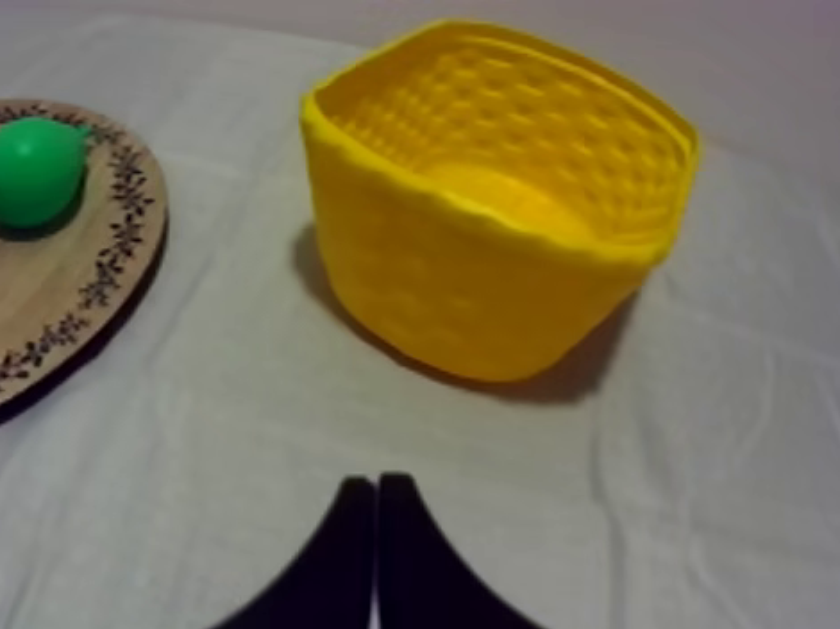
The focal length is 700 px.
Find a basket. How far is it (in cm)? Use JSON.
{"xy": [497, 215], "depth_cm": 26.1}
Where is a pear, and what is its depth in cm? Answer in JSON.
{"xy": [27, 168], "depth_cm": 32.7}
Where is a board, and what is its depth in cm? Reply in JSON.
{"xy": [52, 313], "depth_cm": 31.4}
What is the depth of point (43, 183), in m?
0.335
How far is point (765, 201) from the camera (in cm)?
55.8
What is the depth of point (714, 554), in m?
0.303
